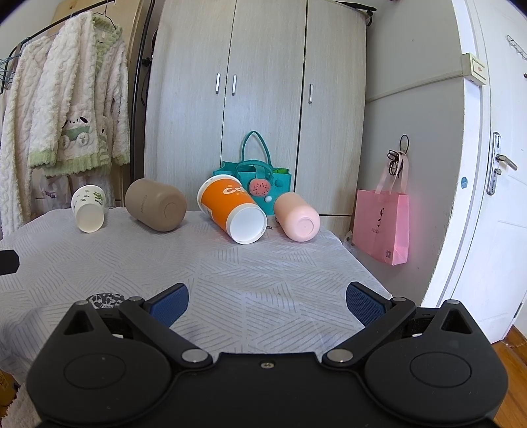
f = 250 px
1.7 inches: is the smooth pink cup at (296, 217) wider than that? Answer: Yes
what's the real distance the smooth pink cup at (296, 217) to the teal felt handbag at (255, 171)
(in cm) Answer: 60.5
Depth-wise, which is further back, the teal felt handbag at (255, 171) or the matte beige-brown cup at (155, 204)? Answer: teal felt handbag
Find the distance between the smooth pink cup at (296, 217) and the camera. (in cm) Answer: 36.3
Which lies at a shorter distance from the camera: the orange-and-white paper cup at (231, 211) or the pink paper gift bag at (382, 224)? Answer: orange-and-white paper cup
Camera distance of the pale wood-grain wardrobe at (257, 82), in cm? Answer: 95.6
